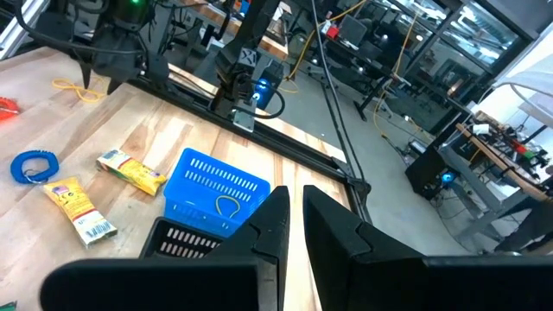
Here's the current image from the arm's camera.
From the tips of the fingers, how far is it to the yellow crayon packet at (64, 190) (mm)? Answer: around 340mm
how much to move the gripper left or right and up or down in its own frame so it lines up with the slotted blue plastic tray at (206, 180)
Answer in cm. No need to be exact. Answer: 13cm left; 15cm down
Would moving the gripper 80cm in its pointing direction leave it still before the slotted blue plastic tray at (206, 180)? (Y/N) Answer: N
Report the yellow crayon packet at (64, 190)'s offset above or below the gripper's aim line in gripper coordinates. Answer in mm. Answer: 101mm down
